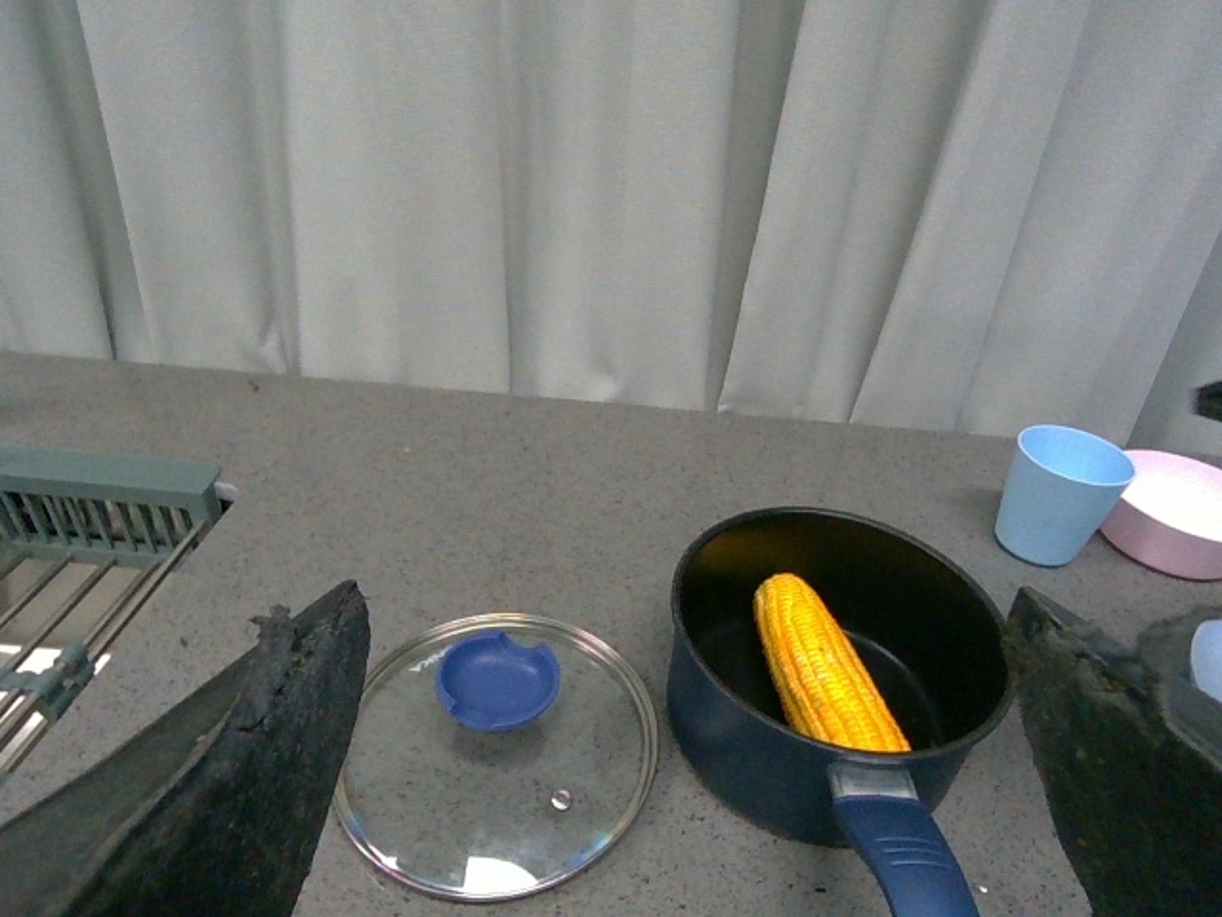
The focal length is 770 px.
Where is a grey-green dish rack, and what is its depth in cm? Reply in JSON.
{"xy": [96, 524], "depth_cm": 61.1}
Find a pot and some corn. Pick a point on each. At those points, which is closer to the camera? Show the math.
Pot: at (923, 625), depth ≈ 43.2 cm
Corn: at (833, 705), depth ≈ 36.3 cm
Compare the depths: 36.3 < 43.2
Answer: corn
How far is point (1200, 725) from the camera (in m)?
0.07
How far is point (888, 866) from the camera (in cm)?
27.2
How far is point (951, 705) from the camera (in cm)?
40.2
